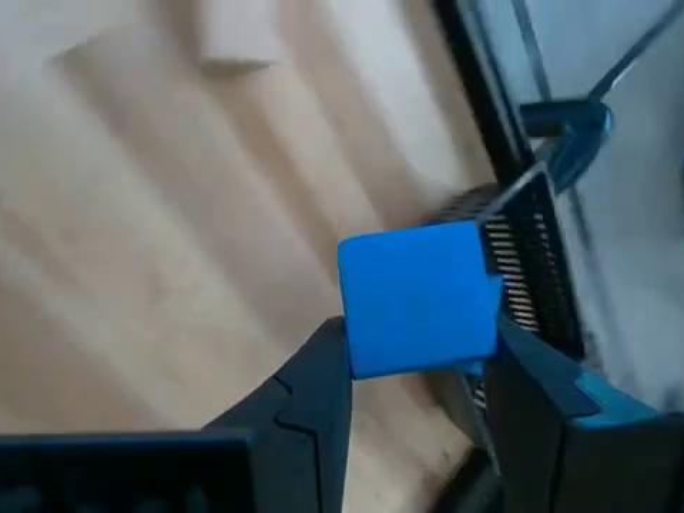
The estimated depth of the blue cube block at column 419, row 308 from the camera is 3.6 inches.
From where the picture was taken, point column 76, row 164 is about 6.9 inches away.
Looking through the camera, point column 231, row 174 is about 8.2 inches away.
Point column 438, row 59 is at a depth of 10.6 inches.
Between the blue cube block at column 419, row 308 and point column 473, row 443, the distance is 11.5 inches.
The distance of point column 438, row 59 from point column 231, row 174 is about 5.7 inches.
